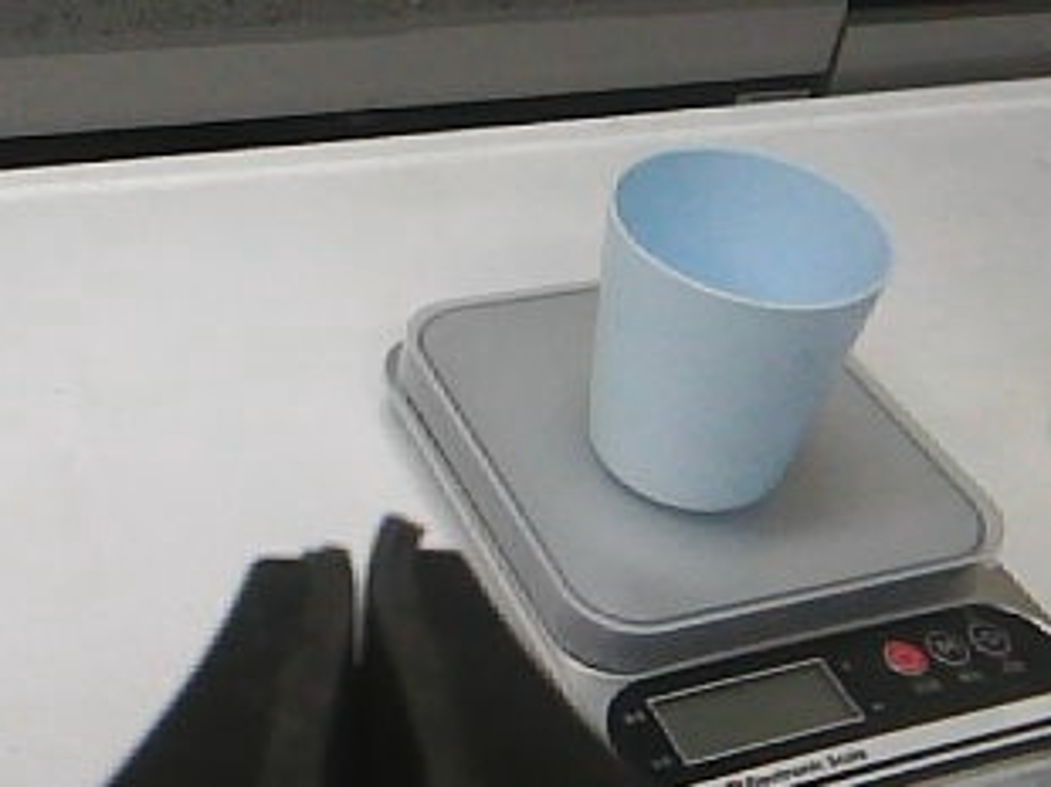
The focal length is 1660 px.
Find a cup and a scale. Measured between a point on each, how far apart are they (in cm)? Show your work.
Cup: pixel (703, 354), depth ≈ 42.6 cm
Scale: pixel (815, 666), depth ≈ 44.8 cm
Gap in the image plane ≈ 9.1 cm
Depth gap = 44.8 - 42.6 = 2.2 cm
Total distance = √(gap in the image plane² + depth gap²) = √(9.1² + 2.2²) = 9.4 cm
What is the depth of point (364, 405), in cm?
55.3
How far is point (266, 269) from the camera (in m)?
0.611
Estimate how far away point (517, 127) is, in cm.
72.7
